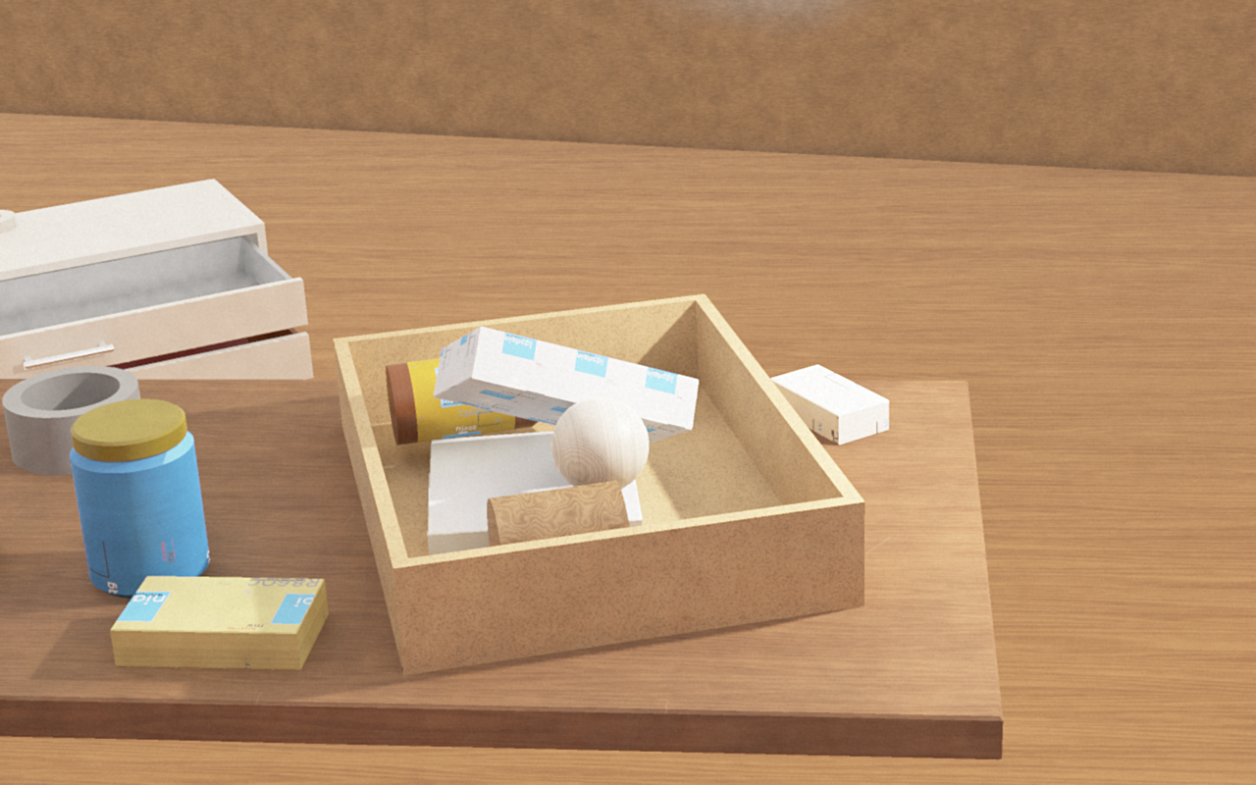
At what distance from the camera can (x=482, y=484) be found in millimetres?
1481

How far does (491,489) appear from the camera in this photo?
4.831 feet

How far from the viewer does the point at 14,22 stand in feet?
18.582

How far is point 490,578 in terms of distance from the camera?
1272 millimetres

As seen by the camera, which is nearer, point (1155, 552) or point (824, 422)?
point (824, 422)

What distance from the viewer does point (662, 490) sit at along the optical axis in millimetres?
1505

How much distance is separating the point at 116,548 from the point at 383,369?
316mm

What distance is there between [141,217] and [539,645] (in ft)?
7.254

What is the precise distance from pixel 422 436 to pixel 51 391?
321 millimetres

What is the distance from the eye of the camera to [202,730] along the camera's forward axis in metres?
1.275

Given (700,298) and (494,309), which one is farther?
(494,309)

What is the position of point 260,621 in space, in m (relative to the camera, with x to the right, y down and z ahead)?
(-0.231, 0.144, 1.299)

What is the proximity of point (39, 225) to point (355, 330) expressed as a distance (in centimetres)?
88.8

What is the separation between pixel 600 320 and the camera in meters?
1.649

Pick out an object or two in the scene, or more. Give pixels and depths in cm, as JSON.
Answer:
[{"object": "box", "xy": [221, 623], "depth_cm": 129.9}, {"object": "jar", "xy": [137, 495], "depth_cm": 135.7}]

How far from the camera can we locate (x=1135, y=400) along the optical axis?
3614mm

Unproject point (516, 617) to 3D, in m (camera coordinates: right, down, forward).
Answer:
(-0.069, 0.140, 1.287)

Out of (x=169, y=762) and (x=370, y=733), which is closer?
(x=370, y=733)
